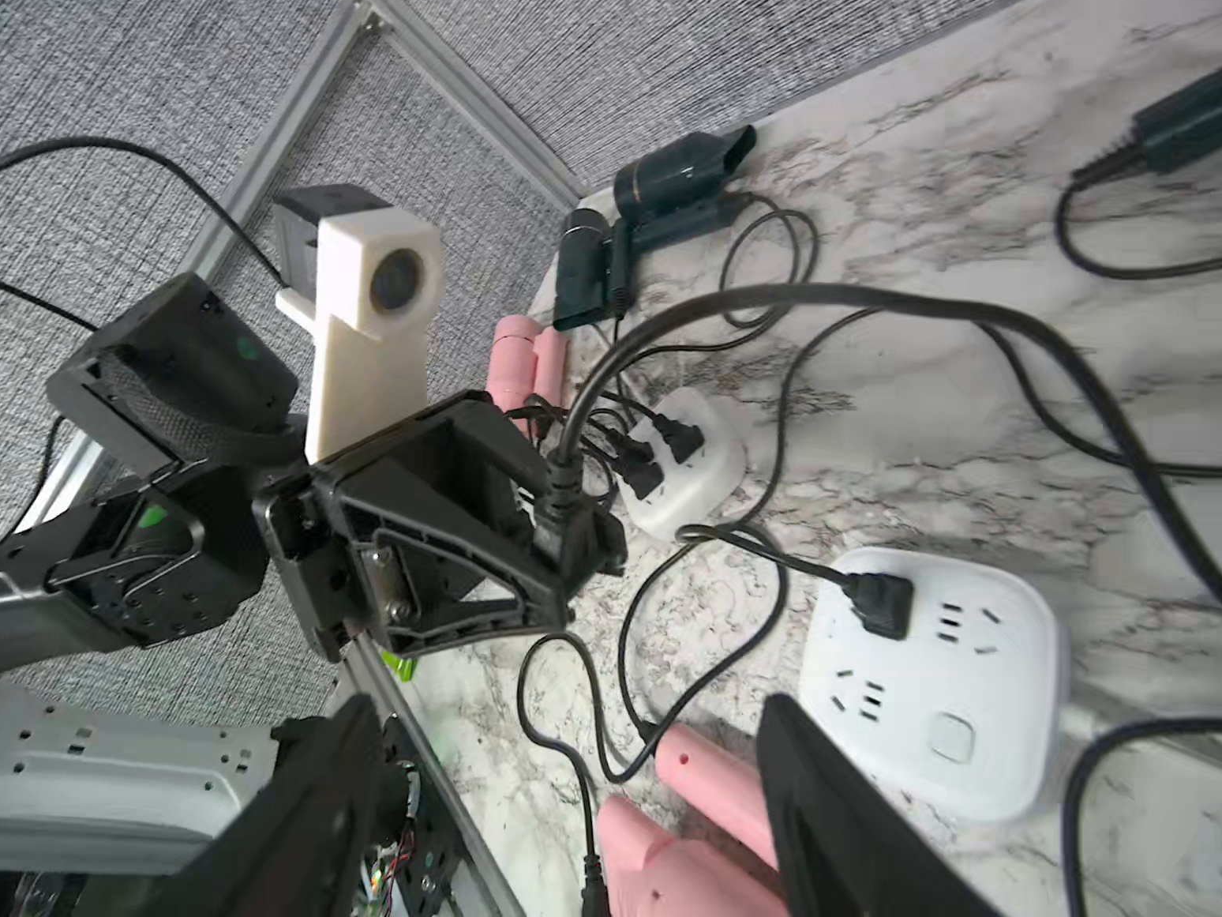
Question: If someone looks at a mirrored copy of this photo, which side, right or left, should they search for the black plug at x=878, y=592?
[a] left
[b] right
Answer: a

Question: Lit by the same flash from equal distance, which of the white socket block at x=935, y=708 or the black plug would block less of the light?
[a] the white socket block
[b] the black plug
Answer: b

Question: Is it a mistake to try to cover the white socket block at x=935, y=708 with a cloth cut exactly to the outline of the black plug?
[a] yes
[b] no
Answer: a

Question: Dragging the black plug to the left in the image: away from the centre or toward the centre?
[a] away from the centre
[b] toward the centre
Answer: b

